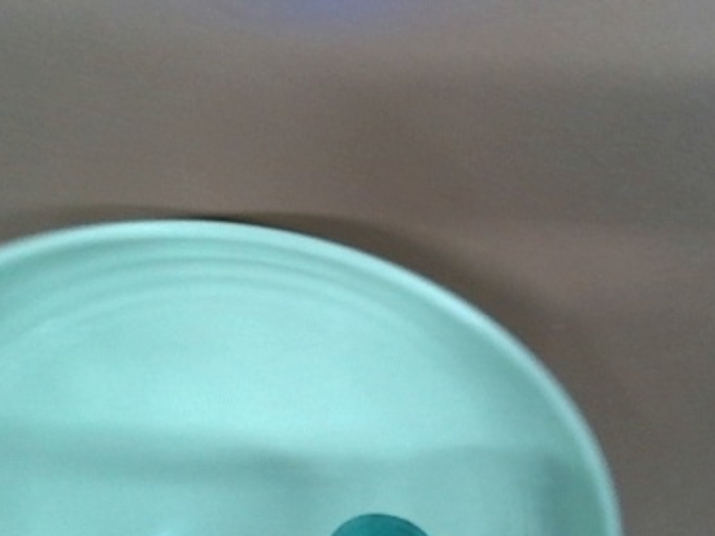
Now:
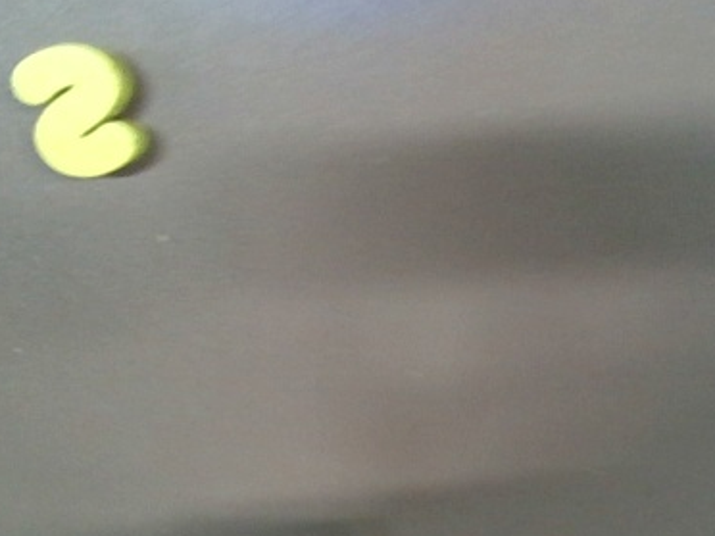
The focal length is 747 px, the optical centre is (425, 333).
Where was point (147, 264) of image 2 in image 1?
out of view
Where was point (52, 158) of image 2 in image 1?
out of view
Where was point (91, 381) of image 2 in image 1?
out of view
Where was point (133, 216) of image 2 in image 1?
out of view
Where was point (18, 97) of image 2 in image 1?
out of view
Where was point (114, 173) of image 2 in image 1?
out of view
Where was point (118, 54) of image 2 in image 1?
out of view
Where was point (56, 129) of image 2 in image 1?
out of view
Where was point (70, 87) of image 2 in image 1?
out of view
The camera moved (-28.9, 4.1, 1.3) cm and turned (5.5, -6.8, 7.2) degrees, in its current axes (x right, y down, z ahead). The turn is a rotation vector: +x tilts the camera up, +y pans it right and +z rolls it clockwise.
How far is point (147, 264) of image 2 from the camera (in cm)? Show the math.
Same point in image 1: out of view, so can't triangulate
Depth ≈ 16.3 cm
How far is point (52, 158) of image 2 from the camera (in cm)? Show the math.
Same point in image 1: out of view, so can't triangulate
Depth ≈ 14.9 cm
